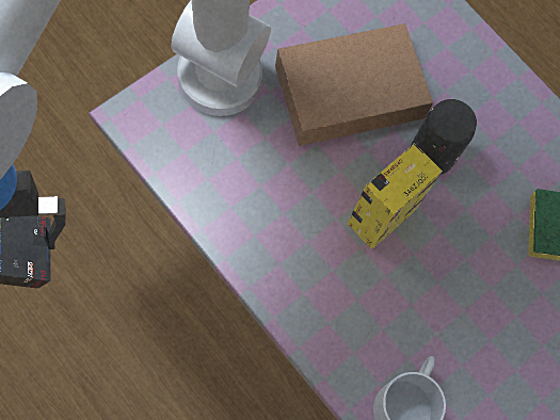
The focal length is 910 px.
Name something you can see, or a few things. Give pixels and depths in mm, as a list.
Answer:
- jar (446,132): 1337 mm
- sponge (553,225): 1415 mm
- box (9,251): 987 mm

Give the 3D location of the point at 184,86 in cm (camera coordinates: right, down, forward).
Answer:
(-15.1, -19.4, 143.7)

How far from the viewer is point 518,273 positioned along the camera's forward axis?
4.647 ft

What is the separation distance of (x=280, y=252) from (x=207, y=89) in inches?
11.16

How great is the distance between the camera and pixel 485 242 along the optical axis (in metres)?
1.429

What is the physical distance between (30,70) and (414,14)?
4.175ft

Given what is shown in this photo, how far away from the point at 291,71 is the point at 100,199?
1.056 metres

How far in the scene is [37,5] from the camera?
0.685 m

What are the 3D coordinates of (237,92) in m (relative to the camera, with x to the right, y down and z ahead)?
(-0.067, -0.187, 1.440)

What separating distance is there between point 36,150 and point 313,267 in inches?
48.24

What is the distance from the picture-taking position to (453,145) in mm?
1348

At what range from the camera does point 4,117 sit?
689mm

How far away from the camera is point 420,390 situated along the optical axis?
1340 mm

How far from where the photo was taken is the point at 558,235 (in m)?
1.410

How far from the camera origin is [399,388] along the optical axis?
52.71 inches
